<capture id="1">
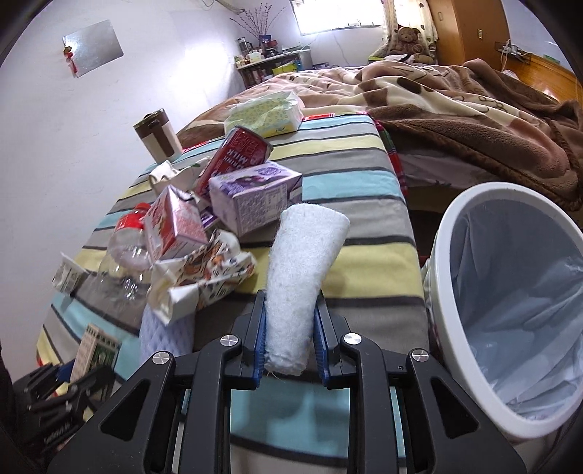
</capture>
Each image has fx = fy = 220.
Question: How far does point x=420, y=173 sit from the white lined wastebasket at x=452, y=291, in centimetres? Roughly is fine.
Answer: 38

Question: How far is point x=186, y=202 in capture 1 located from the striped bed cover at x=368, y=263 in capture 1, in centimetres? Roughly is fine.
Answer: 17

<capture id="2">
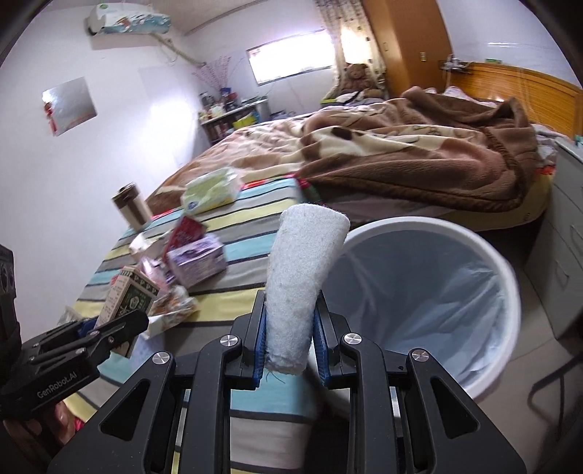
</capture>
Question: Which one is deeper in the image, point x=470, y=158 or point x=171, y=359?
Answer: point x=470, y=158

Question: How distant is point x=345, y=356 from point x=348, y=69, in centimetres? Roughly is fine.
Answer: 269

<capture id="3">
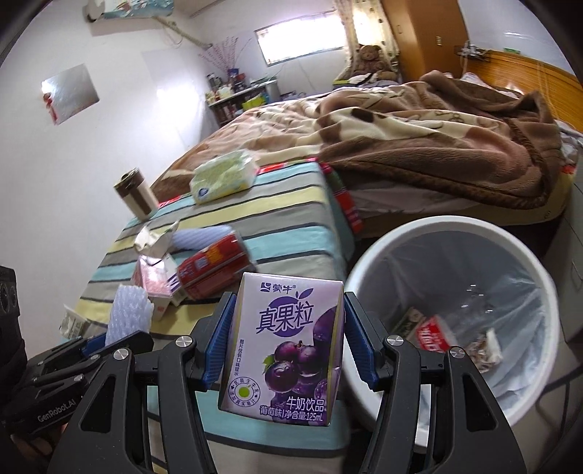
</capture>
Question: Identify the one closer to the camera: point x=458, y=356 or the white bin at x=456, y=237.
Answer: point x=458, y=356

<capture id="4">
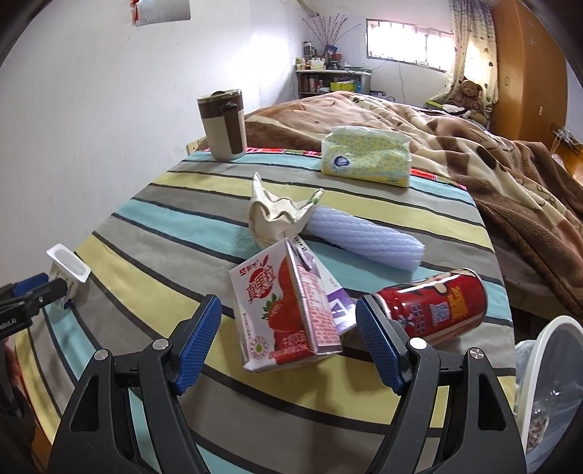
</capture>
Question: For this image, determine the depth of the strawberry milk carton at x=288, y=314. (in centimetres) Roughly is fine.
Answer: 12

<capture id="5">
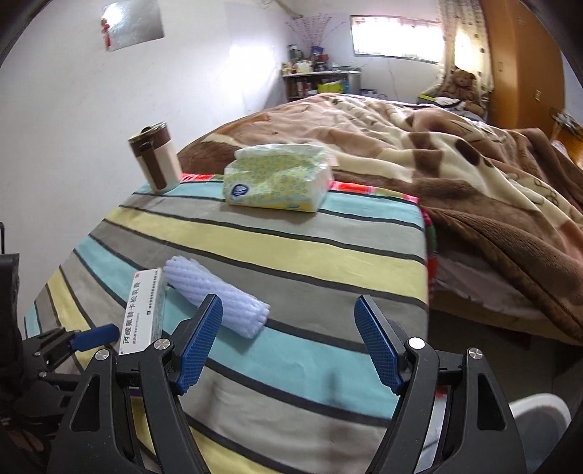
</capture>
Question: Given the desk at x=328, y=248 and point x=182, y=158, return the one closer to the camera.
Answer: desk at x=328, y=248

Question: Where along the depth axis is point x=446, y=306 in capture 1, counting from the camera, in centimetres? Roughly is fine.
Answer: 10

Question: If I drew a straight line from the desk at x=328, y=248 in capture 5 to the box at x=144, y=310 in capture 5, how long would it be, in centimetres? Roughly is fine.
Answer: 19

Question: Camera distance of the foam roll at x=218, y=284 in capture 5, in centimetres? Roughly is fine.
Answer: 18

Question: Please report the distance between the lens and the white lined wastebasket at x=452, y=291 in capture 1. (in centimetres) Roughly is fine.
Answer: 11

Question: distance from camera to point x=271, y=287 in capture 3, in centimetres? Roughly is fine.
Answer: 10

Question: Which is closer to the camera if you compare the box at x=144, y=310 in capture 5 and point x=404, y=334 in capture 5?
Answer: point x=404, y=334 in capture 5

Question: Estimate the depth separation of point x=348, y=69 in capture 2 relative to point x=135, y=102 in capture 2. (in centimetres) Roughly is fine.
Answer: 54

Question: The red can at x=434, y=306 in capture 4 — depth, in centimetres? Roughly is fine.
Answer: 11

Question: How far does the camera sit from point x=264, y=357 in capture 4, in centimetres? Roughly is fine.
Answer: 11

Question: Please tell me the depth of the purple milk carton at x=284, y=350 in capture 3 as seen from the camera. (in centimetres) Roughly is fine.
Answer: 9

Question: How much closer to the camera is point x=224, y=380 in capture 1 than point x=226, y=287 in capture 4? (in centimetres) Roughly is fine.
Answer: 13

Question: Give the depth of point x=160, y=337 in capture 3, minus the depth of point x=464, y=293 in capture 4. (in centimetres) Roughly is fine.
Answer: 12

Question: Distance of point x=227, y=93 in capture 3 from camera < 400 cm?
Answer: yes

